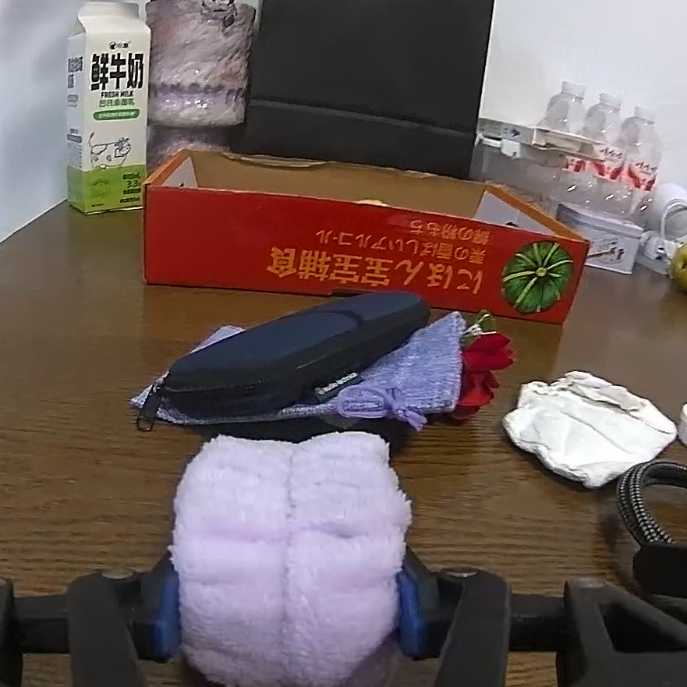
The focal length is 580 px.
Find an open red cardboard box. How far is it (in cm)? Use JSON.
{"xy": [357, 260], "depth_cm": 39.3}
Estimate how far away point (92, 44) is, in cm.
47.6
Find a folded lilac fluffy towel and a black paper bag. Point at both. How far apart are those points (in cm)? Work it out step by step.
Folded lilac fluffy towel: at (287, 532), depth ≈ 12.3 cm
Black paper bag: at (373, 41), depth ≈ 54.0 cm
Offset across the image ≈ 43.0 cm
Depth offset = 54.0 - 12.3 = 41.7 cm
Total distance = sqrt(offset across the image^2 + depth offset^2) = sqrt(43.0^2 + 41.7^2) = 59.9 cm
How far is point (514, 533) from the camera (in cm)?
21.3
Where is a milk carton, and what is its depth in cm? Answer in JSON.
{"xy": [108, 119], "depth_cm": 52.9}
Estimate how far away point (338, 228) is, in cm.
37.9
